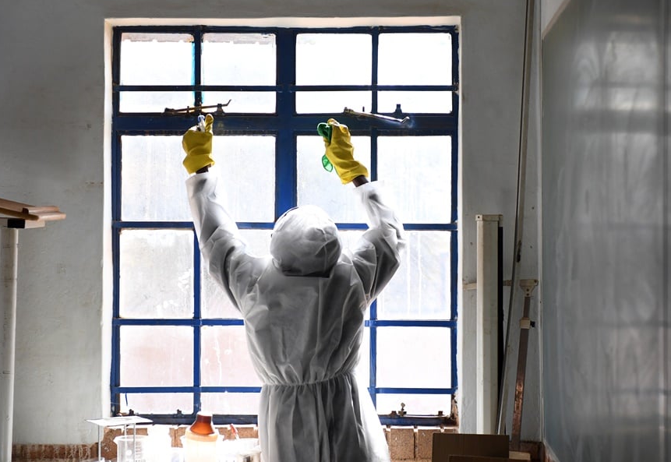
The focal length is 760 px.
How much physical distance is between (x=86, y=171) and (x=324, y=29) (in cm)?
105

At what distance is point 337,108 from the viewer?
294 centimetres

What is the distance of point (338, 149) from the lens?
269 centimetres

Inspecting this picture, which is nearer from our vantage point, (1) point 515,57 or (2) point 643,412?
(2) point 643,412

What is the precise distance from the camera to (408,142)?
2.92 metres

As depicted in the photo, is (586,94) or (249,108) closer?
(586,94)

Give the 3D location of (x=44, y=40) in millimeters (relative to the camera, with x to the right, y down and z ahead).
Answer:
(-1080, -708, 2838)

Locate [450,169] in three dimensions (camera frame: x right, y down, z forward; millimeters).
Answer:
(442, -238, 2920)

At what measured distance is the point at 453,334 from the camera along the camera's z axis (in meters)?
2.91

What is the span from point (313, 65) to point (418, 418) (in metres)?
1.42

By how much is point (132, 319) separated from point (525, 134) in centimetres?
163

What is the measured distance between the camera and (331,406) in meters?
2.45

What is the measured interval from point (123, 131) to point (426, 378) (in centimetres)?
151

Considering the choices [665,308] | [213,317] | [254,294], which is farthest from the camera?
[213,317]

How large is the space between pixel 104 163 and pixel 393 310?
1219 millimetres

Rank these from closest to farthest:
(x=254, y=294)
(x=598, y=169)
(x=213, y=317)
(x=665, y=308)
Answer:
(x=665, y=308)
(x=598, y=169)
(x=254, y=294)
(x=213, y=317)

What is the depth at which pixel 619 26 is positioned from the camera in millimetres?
1700

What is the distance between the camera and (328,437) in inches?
95.8

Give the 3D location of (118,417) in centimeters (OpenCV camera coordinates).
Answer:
(-81, 69, 284)

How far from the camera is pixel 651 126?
1475mm

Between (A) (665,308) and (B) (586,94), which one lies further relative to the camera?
(B) (586,94)

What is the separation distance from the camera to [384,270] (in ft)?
8.45

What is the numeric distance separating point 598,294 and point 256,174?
4.83ft
